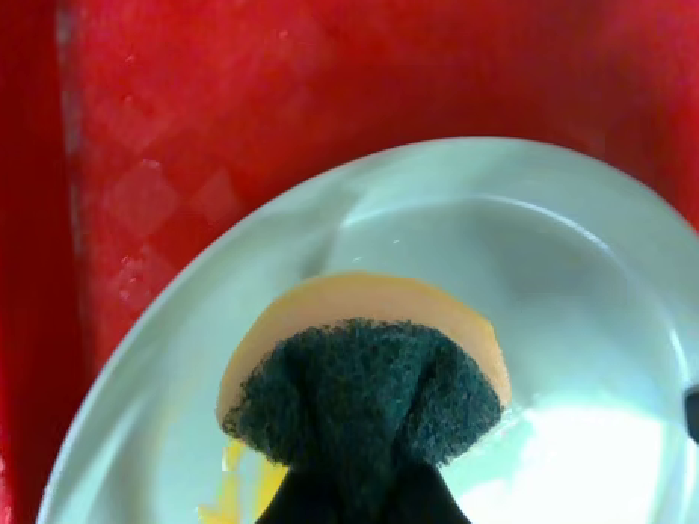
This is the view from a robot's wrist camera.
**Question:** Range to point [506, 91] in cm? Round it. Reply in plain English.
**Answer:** The camera sees point [506, 91] at a depth of 13 cm.

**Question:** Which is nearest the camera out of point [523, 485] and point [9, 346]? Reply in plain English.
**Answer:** In the comparison between point [523, 485] and point [9, 346], the closer to the camera is point [9, 346].

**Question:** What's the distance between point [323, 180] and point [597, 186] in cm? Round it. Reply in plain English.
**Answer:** Point [323, 180] and point [597, 186] are 7 cm apart.

